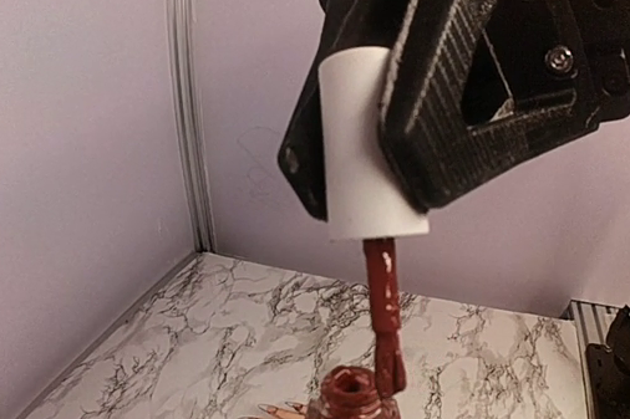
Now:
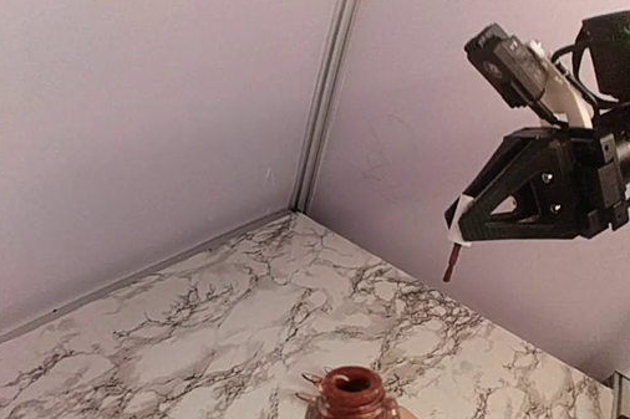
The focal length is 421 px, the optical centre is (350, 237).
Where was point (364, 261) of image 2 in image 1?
[278, 280]
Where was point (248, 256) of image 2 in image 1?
[164, 315]
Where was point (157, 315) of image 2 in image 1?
[92, 405]
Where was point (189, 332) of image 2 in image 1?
[125, 412]
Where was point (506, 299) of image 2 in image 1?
[432, 267]
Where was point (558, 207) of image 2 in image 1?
moved
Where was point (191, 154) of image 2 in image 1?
[72, 237]
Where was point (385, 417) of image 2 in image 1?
on the gripper
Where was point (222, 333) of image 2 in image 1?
[155, 403]
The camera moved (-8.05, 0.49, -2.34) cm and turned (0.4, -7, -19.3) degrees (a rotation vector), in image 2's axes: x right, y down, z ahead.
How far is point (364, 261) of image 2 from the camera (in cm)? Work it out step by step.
In image 1: (278, 280)
Lens distortion: small
Corrected for the turn = (278, 280) rotated by (-0.4, 7, 19.3) degrees = (319, 265)
Disparity in x = 319 - 364 = -45 px
Pixels from centre = 319 - 350 = -31 px
Depth = (focal length * move right - pixels from centre * move ahead) / disparity = (421 * (-8.05) - (-31) * (-2.34)) / (-45) = (-3389.05 - 72.54) / (-45) = -3461.59 / (-45) = 76.9 cm
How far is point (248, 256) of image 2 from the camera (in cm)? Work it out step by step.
In image 1: (164, 315)
Lens distortion: too large to triangulate
Estimated depth: about 69.1 cm
